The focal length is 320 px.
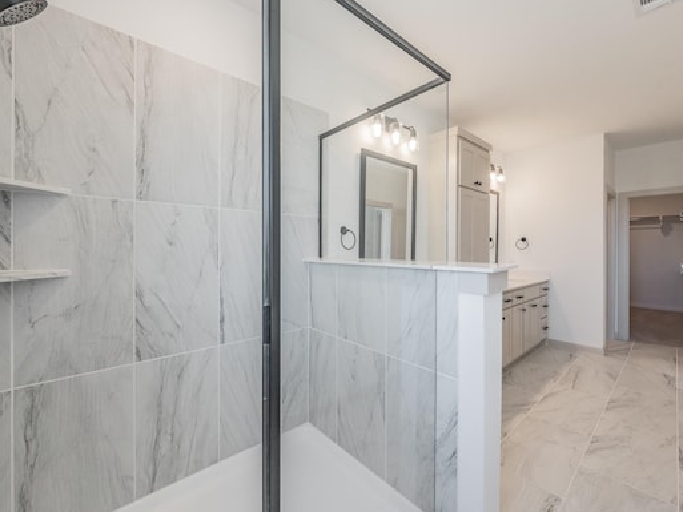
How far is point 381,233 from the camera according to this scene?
1538mm

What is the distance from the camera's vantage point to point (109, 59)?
118 centimetres

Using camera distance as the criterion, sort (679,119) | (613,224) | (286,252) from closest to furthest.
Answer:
(286,252), (679,119), (613,224)

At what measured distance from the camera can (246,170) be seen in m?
1.54

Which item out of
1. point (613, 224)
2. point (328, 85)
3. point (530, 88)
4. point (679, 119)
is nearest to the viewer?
point (328, 85)

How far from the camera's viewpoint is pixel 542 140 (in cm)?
393

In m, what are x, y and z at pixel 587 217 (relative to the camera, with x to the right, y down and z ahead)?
(2.88, -0.46, 3.79)

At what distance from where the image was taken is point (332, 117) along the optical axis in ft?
4.38

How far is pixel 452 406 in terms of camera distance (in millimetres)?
1277

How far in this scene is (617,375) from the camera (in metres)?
3.11

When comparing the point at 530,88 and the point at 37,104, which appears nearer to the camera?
the point at 37,104

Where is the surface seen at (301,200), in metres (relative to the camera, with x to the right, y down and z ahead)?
(-0.15, -0.21, 1.15)

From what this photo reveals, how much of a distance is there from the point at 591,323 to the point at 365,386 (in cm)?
367

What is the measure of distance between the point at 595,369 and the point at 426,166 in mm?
2909

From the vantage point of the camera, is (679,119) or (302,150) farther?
(679,119)

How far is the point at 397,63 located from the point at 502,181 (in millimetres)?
3241

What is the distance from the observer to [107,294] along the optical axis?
1.21m

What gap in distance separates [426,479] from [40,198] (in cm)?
183

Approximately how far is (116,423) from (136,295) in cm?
50

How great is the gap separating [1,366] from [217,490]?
963 millimetres

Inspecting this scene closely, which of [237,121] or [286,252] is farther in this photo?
[237,121]

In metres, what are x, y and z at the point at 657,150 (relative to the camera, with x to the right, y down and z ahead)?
(3.91, -1.32, 4.03)

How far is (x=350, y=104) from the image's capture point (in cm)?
145
